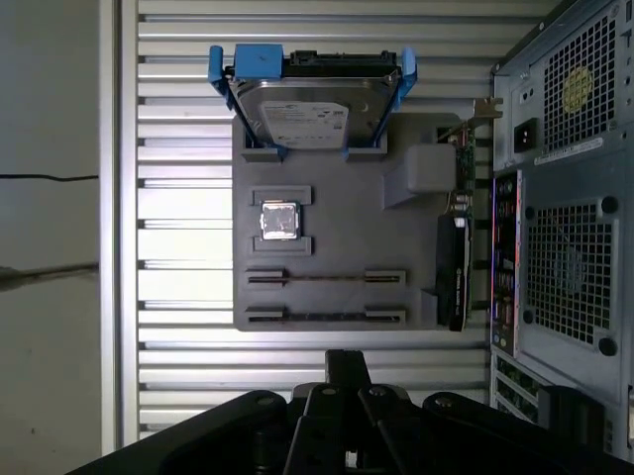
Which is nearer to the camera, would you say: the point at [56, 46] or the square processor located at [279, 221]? the square processor located at [279, 221]
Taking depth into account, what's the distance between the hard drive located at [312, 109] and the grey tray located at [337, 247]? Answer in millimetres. roughly 144 millimetres
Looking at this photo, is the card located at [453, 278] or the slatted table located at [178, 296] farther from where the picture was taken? the slatted table
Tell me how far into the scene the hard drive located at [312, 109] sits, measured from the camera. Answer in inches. roughly 10.2 inches
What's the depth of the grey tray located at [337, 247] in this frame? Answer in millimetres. roughly 367 millimetres
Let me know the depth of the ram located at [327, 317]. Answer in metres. roughly 0.365 metres
